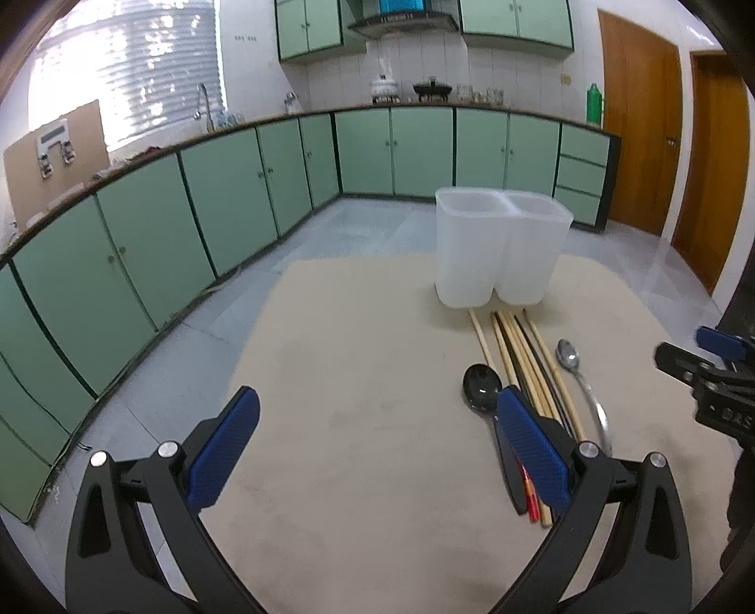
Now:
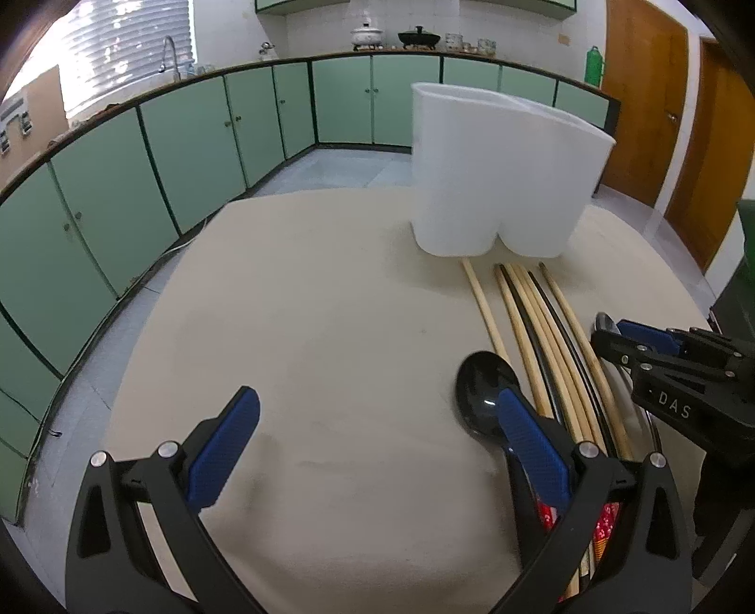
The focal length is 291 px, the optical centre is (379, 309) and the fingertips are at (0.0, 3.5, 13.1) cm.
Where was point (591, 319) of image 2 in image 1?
[555, 346]
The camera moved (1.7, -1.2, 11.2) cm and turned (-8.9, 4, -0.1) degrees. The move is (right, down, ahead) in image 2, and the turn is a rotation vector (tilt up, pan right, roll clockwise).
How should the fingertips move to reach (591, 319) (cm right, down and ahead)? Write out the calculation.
Same point in image 1: (555, 346)
Lens distortion: too large to triangulate
Depth by eye ≈ 17.5 cm
Right of the camera ≈ 15.8 cm
Down from the camera ≈ 0.8 cm
From the fingertips = (right, down, depth) - fingertips = (15.8, 0.8, 17.5) - (0.0, 3.5, 13.1) = (15.8, -2.7, 4.4) cm
Would closing now pinch that exact spot? no
